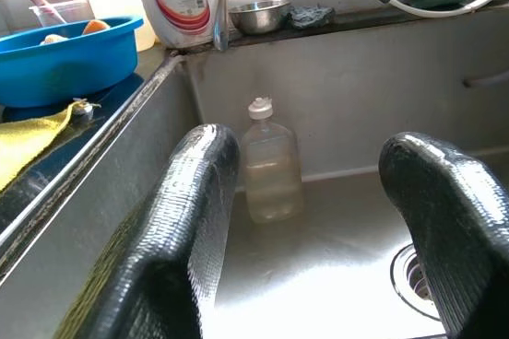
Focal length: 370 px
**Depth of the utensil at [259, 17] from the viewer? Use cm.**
47.5 centimeters

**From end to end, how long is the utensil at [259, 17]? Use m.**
0.075 meters

